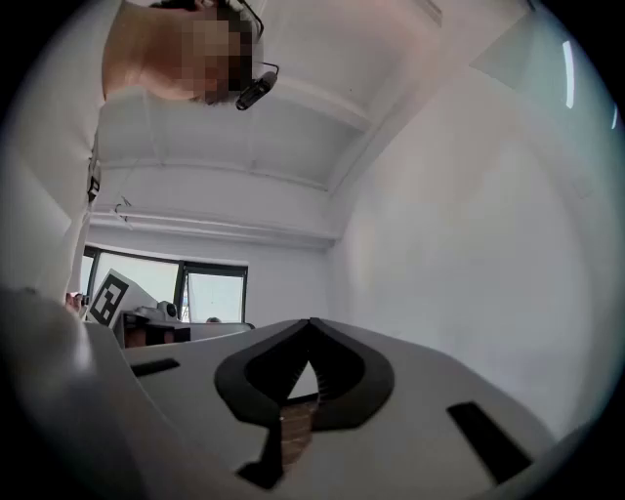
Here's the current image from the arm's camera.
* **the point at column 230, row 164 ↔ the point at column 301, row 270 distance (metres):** 1.9
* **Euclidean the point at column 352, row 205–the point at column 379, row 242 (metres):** 0.6
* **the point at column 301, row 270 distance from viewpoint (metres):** 1.9
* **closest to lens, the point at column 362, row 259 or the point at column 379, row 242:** point at column 379, row 242
